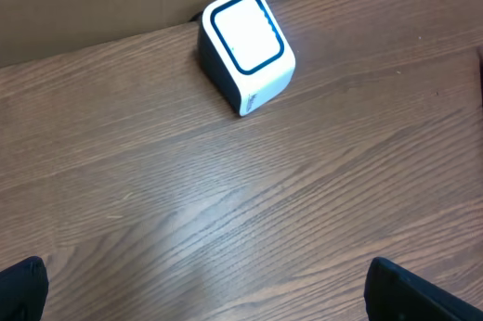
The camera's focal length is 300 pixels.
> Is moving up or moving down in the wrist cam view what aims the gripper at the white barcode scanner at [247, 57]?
up
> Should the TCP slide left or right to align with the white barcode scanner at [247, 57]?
right
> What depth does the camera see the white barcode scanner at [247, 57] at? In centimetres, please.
35.2
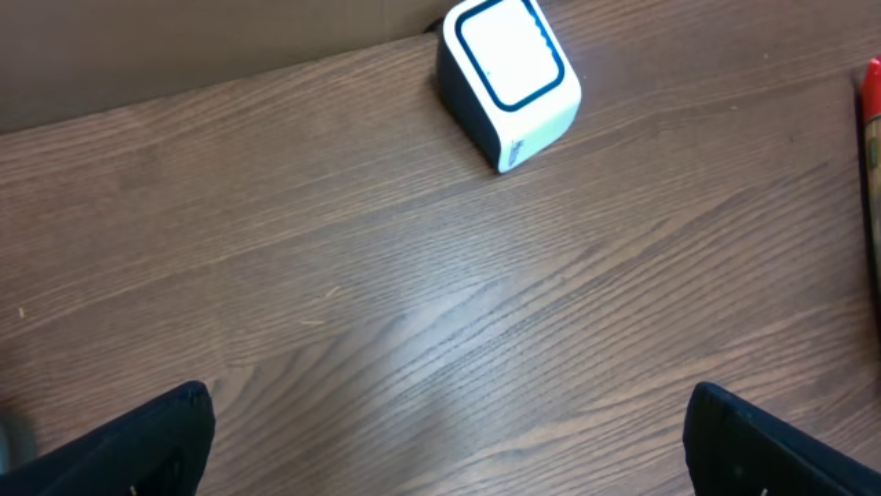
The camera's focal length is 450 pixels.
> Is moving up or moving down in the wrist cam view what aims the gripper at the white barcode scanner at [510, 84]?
up
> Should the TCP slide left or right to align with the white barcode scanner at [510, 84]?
right
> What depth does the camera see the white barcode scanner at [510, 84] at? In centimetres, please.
35.2
